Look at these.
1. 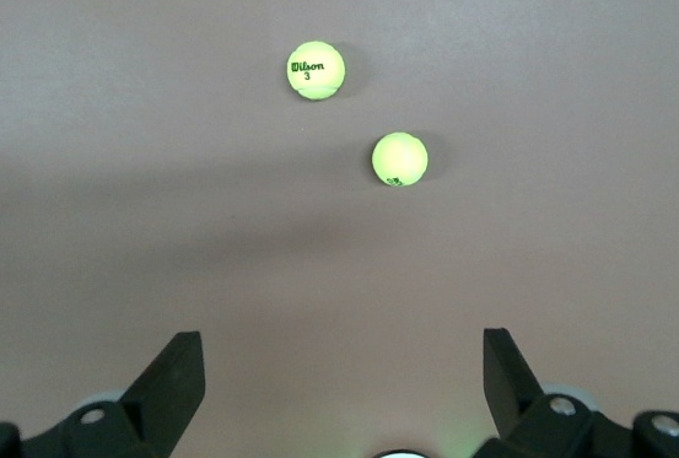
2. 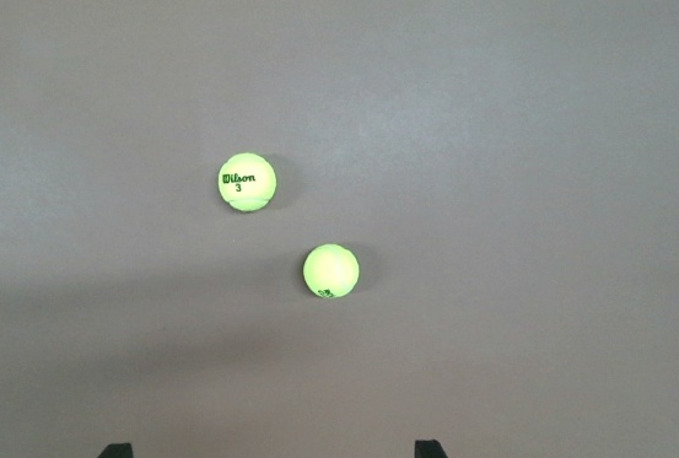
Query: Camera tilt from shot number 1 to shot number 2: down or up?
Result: up
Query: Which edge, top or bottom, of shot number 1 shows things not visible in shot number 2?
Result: bottom
